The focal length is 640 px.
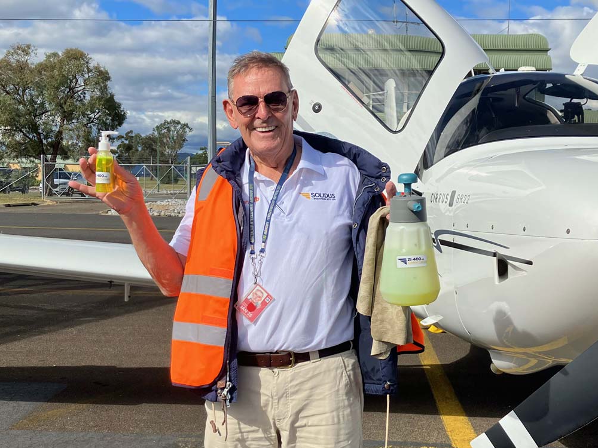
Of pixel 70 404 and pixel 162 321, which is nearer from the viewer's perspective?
pixel 70 404

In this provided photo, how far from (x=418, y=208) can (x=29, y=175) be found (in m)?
33.5

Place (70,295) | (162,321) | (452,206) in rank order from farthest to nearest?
(70,295) > (162,321) > (452,206)

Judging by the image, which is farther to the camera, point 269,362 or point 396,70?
point 396,70

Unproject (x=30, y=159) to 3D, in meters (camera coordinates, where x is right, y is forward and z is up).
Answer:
(-16.40, 38.65, 3.92)

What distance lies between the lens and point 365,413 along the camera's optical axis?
13.0 ft

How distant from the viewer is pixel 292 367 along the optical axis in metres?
1.96

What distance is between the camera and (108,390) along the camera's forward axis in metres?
4.35

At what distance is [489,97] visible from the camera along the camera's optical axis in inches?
159

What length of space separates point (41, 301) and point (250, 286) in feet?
20.1

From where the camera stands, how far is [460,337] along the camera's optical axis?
10.7 ft

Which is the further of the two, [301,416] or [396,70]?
[396,70]

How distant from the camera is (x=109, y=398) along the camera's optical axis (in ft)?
13.8

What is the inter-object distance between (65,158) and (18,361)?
3715 centimetres

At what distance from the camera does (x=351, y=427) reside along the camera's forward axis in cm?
198

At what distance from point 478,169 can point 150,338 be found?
12.1ft

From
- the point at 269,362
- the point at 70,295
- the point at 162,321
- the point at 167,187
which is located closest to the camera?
the point at 269,362

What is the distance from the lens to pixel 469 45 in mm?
4135

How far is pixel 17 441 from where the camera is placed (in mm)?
3495

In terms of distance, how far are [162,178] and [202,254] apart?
27.8 metres

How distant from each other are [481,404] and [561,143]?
187 cm

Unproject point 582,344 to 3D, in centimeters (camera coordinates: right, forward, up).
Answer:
(112, 252, -48)

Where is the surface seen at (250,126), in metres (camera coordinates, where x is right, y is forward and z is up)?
(-0.15, 2.01, 0.31)
